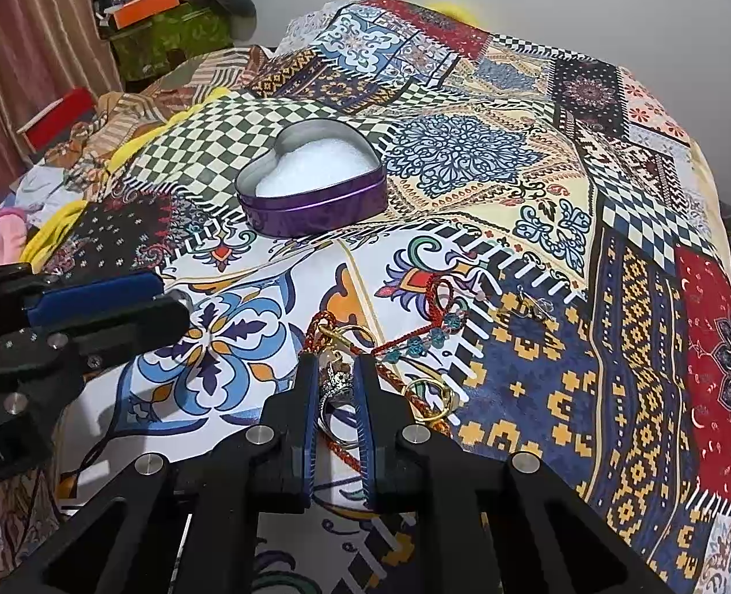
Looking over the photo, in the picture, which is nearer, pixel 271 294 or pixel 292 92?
pixel 271 294

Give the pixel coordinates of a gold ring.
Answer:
(431, 399)

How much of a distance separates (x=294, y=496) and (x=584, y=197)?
23.9cm

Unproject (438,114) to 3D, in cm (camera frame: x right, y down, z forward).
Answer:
(7.2, -16.9, 29.8)

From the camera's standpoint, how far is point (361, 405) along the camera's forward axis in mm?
93

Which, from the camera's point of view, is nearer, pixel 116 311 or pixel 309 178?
pixel 116 311

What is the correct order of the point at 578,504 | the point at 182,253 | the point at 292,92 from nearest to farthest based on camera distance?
1. the point at 578,504
2. the point at 182,253
3. the point at 292,92

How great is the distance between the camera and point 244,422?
119 millimetres

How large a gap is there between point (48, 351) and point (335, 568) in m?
0.10

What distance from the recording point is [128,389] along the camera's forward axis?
0.12 meters

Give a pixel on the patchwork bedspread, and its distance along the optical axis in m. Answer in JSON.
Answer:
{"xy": [629, 301], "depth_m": 0.177}

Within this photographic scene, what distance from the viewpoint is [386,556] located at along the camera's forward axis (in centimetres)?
8.7

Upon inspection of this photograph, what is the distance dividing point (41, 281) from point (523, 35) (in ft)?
4.80

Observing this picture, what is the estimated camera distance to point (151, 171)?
29.0cm

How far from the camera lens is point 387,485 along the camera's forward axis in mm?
71

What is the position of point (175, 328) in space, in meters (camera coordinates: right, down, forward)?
(-0.066, 0.012, 0.112)

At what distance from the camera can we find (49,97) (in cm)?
94.7

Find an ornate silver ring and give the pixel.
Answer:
(337, 388)

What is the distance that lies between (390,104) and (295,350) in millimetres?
367

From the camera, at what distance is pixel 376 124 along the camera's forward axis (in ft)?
0.95
